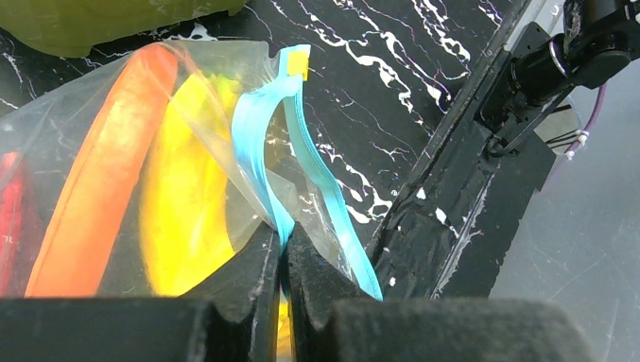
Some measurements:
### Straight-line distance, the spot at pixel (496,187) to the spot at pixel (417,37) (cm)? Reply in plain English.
Approximately 19.0 cm.

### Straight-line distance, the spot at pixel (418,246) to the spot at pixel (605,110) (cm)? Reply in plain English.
Approximately 38.7 cm.

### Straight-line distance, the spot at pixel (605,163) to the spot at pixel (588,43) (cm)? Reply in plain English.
Approximately 21.5 cm.

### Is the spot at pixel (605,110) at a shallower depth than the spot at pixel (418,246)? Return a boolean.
False

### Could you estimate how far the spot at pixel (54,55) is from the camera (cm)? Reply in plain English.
The depth is 30.3 cm.

